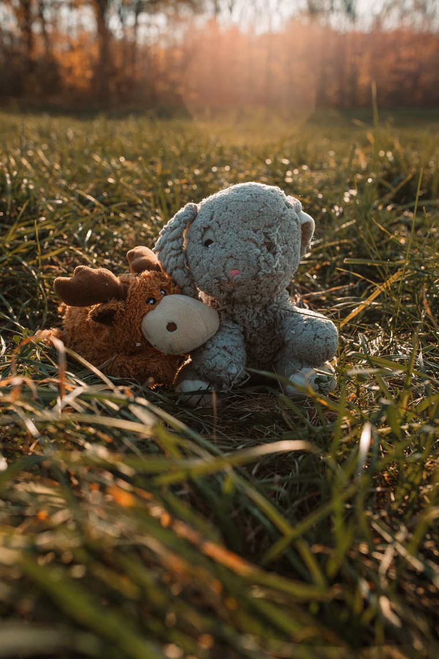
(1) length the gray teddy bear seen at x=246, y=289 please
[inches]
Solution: 9.8 inches.
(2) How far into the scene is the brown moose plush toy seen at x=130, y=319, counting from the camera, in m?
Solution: 0.767 metres.
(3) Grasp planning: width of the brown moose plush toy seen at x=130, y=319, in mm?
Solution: 150 millimetres.
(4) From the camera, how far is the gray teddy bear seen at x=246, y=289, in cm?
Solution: 76.8 centimetres.
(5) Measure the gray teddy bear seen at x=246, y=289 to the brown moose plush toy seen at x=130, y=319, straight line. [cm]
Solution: 13.7 centimetres.
